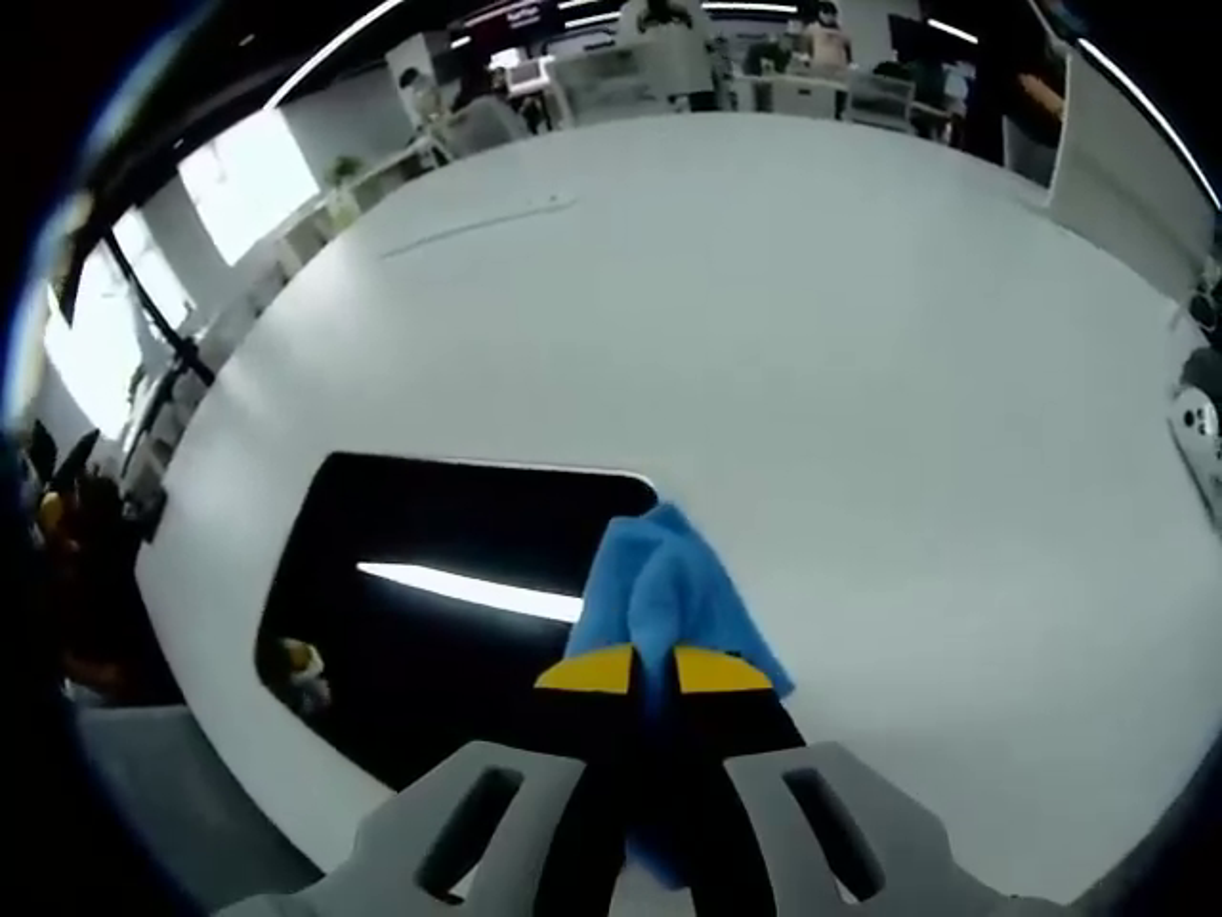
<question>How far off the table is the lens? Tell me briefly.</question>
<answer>The camera is at 5.8 inches.</answer>
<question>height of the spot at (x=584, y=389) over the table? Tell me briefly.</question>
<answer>It's 0.0 inches up.</answer>
